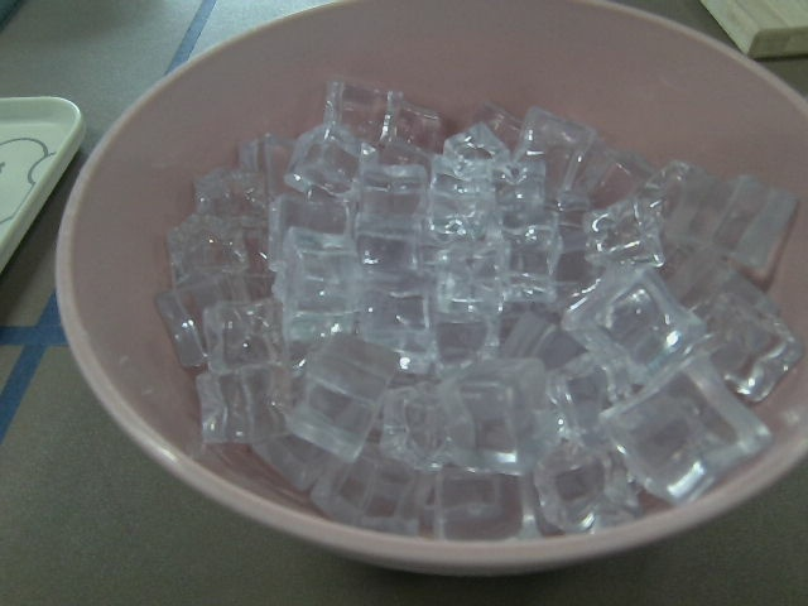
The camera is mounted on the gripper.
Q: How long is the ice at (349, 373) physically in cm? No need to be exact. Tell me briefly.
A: 3 cm or so.
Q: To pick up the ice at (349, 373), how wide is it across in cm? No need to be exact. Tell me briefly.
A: Probably around 2 cm.
